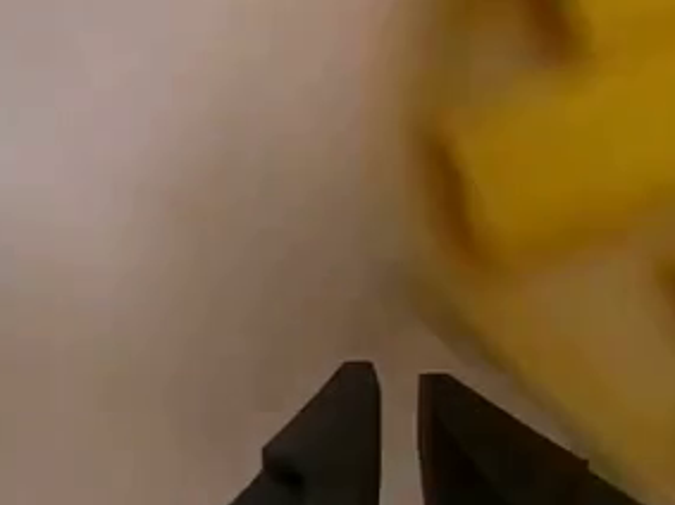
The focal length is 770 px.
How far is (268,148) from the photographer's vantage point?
13.2 centimetres

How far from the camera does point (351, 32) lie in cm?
13.3

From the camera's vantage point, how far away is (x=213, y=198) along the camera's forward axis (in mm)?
131

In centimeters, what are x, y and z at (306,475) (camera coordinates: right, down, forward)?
(-0.3, 2.1, 7.2)

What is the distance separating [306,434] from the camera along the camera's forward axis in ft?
0.271

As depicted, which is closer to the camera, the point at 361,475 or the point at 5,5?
the point at 361,475

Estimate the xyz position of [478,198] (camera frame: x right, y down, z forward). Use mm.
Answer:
(21, -8, 115)

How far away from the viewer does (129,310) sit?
13.0cm

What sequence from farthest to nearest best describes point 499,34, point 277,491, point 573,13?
point 499,34
point 573,13
point 277,491

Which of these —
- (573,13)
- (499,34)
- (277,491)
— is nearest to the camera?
(277,491)

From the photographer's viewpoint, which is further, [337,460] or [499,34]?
[499,34]

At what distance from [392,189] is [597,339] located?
1.74 inches

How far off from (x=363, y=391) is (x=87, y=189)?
0.203 feet

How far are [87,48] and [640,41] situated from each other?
8.7 cm

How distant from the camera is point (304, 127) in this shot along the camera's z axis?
133 mm

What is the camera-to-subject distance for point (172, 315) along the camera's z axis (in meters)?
0.132

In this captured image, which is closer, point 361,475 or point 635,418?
point 361,475

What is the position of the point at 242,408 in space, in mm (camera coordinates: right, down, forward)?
(-17, 27, 134)

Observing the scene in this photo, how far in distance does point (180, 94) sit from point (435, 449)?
0.247 ft

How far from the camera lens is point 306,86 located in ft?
0.435

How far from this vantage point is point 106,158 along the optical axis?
5.06 inches

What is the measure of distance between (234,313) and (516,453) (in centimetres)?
6.6

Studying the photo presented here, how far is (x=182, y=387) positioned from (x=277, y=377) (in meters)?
0.017
